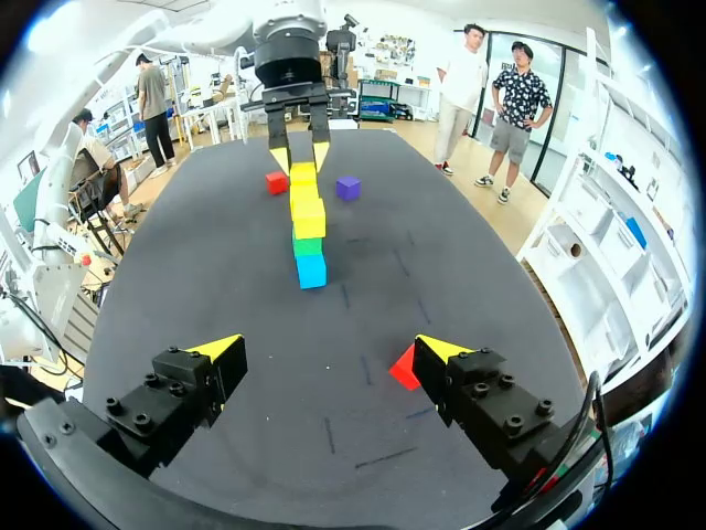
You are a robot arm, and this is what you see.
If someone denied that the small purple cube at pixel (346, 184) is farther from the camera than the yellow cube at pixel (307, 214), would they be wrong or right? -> wrong
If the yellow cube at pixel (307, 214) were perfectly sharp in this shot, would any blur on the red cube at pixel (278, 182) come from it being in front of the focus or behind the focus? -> behind the focus
